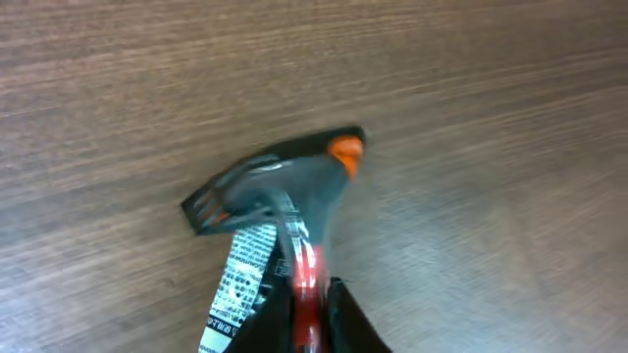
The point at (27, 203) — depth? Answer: About 10.8 centimetres
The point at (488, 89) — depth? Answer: About 18.9 centimetres
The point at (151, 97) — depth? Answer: About 13.0 centimetres
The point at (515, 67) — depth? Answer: About 20.2 centimetres
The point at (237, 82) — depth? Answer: About 14.3 centimetres
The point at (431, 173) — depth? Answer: About 15.9 centimetres
